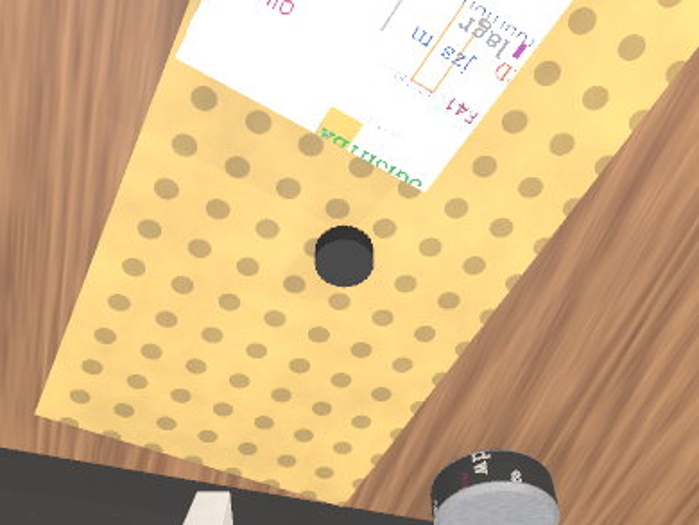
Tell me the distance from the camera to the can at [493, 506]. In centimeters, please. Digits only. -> 53.8
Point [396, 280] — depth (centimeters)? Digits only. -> 47.0
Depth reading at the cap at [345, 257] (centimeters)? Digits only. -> 44.4
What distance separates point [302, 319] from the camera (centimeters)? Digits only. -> 48.8
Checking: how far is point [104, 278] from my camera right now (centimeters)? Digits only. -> 47.0
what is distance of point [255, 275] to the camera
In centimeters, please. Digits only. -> 46.8
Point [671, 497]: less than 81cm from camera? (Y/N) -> Y
